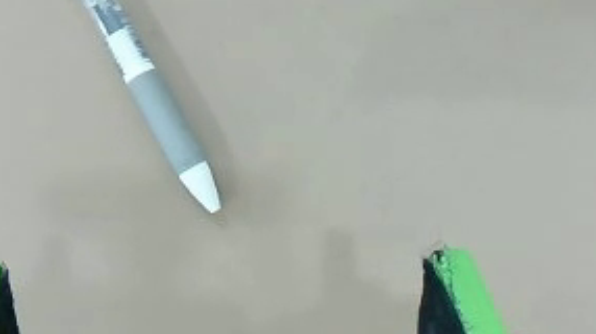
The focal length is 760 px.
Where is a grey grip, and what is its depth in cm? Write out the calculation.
Position in the image: (165, 120)
Opposite edges: (141, 76), (190, 166)
Size in the image = √((190 - 141)² + (166 - 76)²) = 102 px
Physical size ≈ 3.3 cm
Depth = focal length × physical size / size in the image = 760 × 3.3 / 102 = 24.6 cm
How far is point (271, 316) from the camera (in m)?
0.239
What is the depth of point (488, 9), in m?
0.240
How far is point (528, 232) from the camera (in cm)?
23.0
